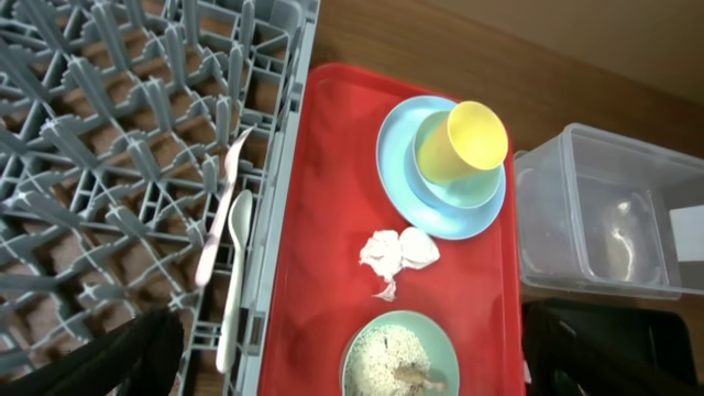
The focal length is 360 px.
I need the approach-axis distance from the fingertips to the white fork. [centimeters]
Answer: 22.6
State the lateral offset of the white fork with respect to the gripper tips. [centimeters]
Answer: left 12.5
